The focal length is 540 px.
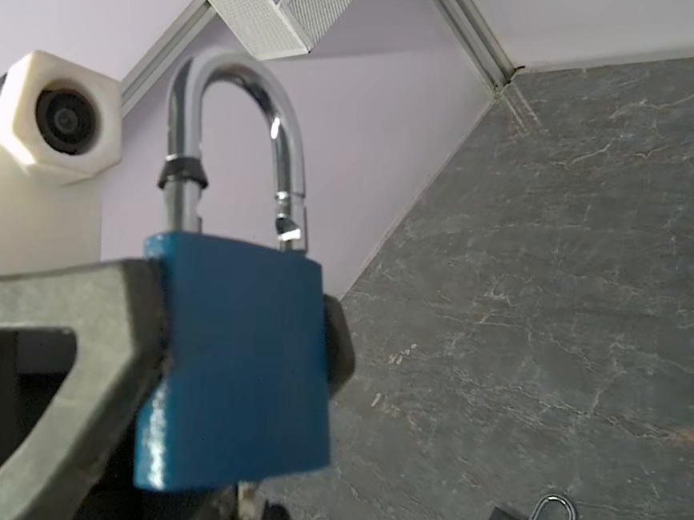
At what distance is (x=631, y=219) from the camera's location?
1.856 feet

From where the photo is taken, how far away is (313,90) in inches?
29.36

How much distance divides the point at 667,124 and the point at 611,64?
0.147 meters

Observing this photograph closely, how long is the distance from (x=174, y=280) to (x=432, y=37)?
0.830m

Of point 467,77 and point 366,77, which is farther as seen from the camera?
point 467,77

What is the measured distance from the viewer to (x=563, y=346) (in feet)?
1.721

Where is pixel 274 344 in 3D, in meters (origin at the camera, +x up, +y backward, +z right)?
(-0.013, -0.087, -0.012)

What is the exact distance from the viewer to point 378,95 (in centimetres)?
79.8

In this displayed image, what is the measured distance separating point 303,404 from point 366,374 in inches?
22.34

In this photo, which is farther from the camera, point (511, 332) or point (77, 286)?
point (511, 332)

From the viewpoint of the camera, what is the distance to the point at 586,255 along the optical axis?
1.871ft

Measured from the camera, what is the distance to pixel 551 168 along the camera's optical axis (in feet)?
2.224

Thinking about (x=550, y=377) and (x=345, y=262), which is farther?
(x=345, y=262)

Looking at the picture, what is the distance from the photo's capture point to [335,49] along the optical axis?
75.4cm

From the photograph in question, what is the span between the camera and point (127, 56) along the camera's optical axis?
23.96 inches

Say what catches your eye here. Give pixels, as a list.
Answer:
- shackle [232, 102]

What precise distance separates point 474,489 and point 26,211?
1.440ft

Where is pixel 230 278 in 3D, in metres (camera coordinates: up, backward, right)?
(-0.003, -0.083, -0.019)
